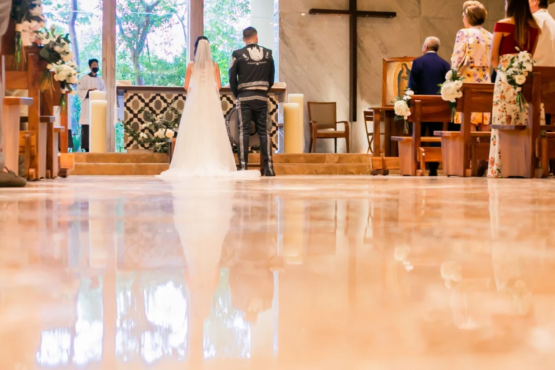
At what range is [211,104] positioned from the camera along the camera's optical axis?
24.8 feet

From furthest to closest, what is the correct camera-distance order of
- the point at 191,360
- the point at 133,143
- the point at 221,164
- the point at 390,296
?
the point at 133,143, the point at 221,164, the point at 390,296, the point at 191,360

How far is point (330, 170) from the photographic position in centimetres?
993

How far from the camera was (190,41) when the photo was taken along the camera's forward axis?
1212 cm

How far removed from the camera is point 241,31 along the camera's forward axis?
12.7m

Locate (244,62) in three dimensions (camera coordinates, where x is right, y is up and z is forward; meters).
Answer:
(-0.32, 1.18, 6.85)

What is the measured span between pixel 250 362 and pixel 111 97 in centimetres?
1169

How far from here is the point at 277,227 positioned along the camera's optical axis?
1.34 meters

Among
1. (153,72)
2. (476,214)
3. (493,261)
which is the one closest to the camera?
(493,261)

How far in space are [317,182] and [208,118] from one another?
3.24 m

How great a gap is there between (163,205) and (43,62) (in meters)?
3.21

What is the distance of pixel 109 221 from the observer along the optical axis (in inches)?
56.2

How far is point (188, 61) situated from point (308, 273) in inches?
468

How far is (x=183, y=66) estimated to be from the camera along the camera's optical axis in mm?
12385

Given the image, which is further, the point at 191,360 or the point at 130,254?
the point at 130,254

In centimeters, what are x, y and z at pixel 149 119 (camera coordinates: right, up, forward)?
(-184, 94, 1010)

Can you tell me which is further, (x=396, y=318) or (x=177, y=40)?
(x=177, y=40)

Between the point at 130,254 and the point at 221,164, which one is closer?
the point at 130,254

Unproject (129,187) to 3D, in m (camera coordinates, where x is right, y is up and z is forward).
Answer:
(-0.75, -0.01, 3.56)

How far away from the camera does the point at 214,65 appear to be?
768cm

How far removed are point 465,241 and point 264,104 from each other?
19.6 ft

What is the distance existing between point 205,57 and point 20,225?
258 inches

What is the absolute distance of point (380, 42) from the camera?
12398 mm
